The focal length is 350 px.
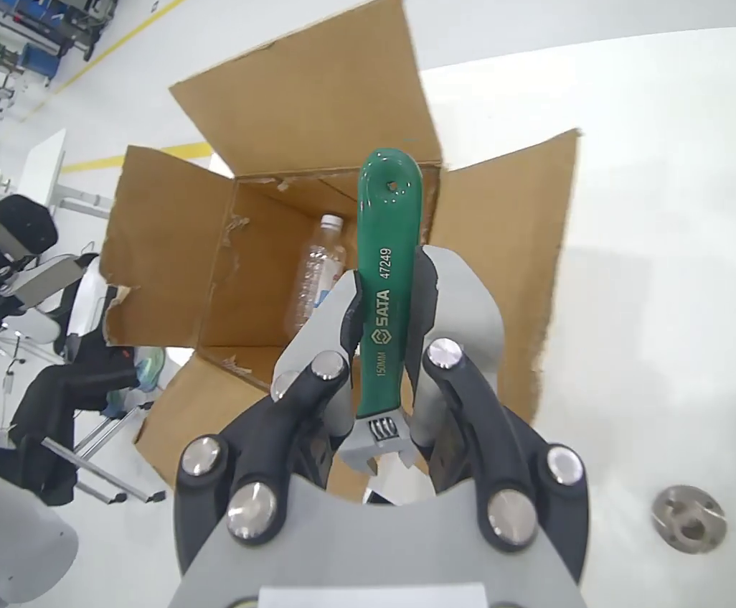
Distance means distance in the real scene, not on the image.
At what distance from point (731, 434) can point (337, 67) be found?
0.442 meters

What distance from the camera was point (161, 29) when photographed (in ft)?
8.958

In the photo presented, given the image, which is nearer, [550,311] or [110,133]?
[550,311]

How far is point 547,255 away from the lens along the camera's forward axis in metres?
0.173

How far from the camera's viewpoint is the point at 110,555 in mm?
2199

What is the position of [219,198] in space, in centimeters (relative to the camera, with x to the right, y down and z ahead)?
(-19.2, -13.4, 44.2)

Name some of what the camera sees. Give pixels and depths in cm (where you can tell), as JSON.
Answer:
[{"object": "green-handled adjustable wrench", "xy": [386, 269], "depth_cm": 12.1}, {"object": "clear plastic bottle", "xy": [313, 277]}, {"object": "open cardboard box", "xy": [158, 250], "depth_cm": 40.9}, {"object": "round metal flange", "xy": [689, 520], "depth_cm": 26.0}]

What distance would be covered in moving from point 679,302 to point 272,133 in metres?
0.422

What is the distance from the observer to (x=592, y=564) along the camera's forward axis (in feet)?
1.032

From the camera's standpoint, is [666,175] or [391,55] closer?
[391,55]

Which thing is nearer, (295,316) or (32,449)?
(295,316)

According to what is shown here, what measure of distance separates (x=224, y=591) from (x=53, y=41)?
6.598m

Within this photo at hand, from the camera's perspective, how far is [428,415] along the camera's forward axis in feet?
0.291

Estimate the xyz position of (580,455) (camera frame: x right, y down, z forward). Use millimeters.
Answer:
(210, 152, 332)

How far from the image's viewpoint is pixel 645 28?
78.5cm

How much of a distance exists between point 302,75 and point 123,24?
16.002 ft

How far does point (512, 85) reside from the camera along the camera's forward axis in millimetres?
396

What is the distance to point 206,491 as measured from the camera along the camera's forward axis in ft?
0.225
